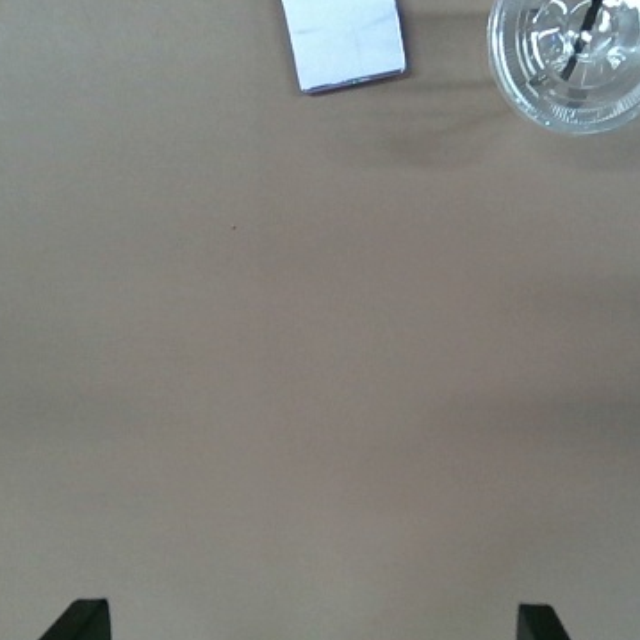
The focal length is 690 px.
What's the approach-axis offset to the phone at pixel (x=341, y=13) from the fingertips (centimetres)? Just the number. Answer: 33.1
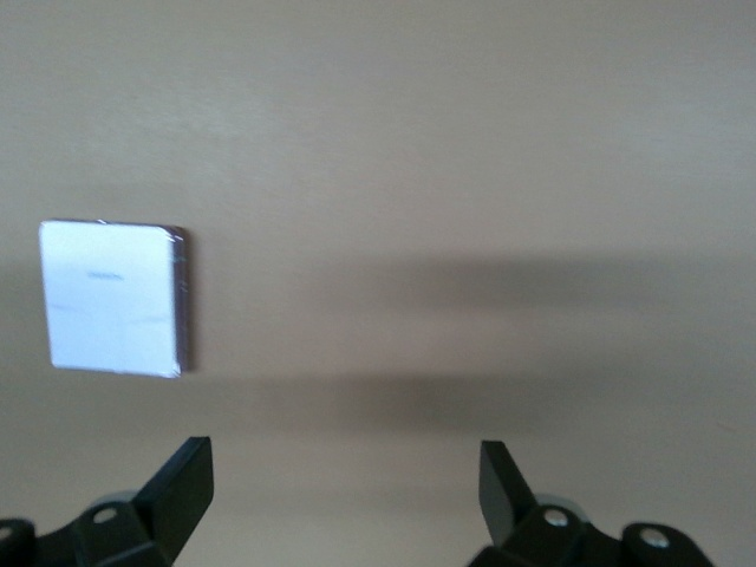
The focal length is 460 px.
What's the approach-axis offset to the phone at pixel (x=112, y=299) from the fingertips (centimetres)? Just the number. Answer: 9.7
